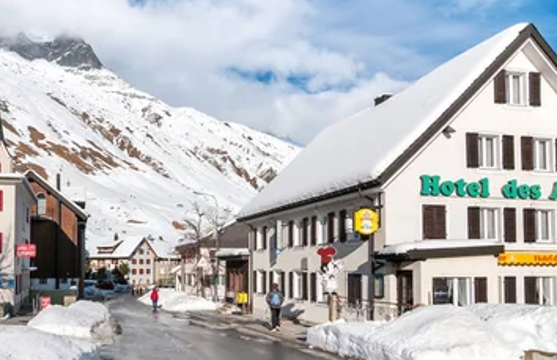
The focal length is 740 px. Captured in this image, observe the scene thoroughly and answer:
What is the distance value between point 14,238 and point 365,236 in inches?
1147

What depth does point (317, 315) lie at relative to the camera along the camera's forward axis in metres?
37.7

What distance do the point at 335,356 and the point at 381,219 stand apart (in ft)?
30.7

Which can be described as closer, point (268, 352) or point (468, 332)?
point (468, 332)

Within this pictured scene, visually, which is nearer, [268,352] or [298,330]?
[268,352]

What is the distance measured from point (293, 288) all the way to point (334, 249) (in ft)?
29.0

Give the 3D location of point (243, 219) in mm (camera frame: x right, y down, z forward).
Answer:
(-2450, 2708, 50498)

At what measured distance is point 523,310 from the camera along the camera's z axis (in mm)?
21359

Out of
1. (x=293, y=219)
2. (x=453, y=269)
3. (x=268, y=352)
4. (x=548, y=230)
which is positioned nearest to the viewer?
(x=268, y=352)

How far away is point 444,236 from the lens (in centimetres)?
3379

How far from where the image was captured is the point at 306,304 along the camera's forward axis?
39.5m

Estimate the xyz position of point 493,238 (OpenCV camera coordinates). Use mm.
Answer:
(9807, 2691, 34941)

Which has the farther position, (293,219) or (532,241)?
(293,219)

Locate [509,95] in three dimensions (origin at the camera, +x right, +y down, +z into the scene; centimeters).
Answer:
(1085, -401, 3622)

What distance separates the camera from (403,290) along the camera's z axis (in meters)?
31.2

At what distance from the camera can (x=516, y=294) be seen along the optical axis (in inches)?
1302

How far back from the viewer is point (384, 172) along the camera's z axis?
31902 mm

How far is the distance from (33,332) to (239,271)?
37053 mm

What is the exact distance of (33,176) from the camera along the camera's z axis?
7724 cm

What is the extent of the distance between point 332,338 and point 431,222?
392 inches

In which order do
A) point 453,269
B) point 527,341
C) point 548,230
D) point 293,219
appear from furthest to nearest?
point 293,219 → point 548,230 → point 453,269 → point 527,341

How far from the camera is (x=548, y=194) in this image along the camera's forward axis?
3639 centimetres

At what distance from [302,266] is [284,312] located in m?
3.61
